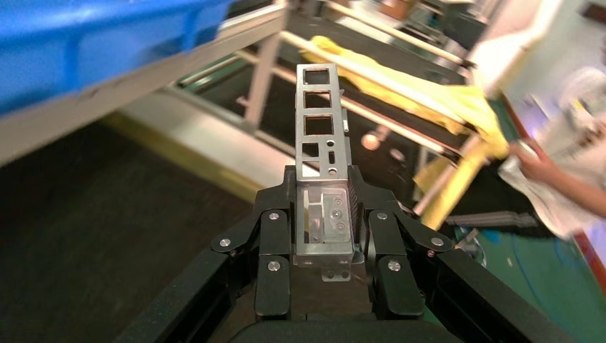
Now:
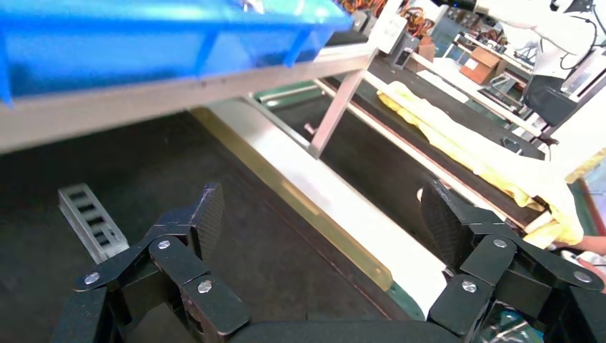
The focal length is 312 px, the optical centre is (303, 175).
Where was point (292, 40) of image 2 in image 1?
[183, 23]
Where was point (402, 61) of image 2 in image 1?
[319, 11]
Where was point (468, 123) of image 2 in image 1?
[394, 64]
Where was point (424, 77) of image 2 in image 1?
[344, 24]
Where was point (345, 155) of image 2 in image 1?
[286, 119]
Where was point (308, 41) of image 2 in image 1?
[202, 21]
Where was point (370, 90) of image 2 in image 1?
[293, 50]
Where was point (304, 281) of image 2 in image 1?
hidden
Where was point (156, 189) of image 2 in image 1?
[82, 216]
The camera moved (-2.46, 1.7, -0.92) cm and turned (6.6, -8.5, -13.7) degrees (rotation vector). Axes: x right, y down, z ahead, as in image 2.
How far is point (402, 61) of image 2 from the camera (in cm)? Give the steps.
Match in image 1: (319, 11)
Lens distortion: small
Without the rotation = (319, 11) rotated by (-6.6, 8.5, 13.7) degrees = (397, 64)
Parallax in x = 397 - 402 = -5 px, too small to triangulate
Depth ≈ 140.4 cm
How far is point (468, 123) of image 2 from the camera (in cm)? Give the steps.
Match in image 1: (394, 64)
Lens distortion: small
Without the rotation = (394, 64) rotated by (-6.6, 8.5, 13.7) degrees = (464, 128)
Parallax in y = 128 - 123 = 5 px, too small to triangulate
Depth ≈ 116.8 cm
